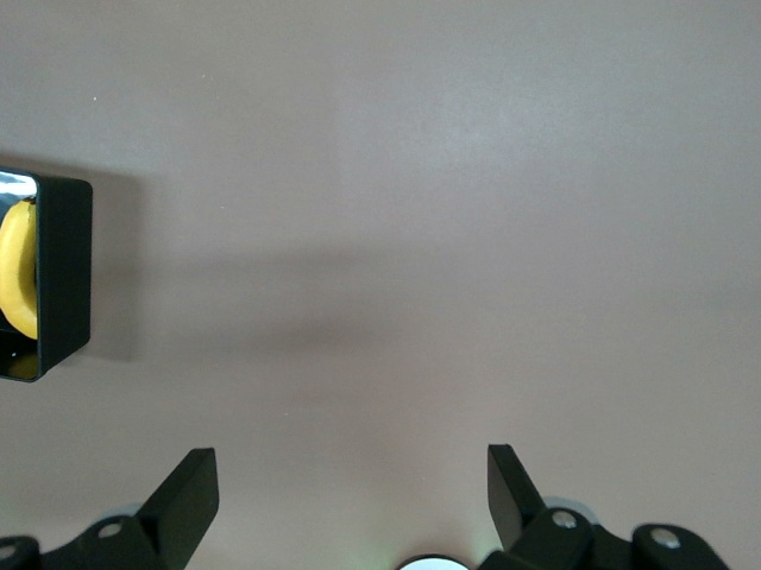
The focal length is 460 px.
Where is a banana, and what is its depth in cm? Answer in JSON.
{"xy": [14, 272], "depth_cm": 51.4}
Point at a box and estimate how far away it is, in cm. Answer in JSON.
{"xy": [67, 279], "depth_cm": 54.8}
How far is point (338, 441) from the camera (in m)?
0.650
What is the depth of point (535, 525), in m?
0.104
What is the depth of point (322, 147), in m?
0.557
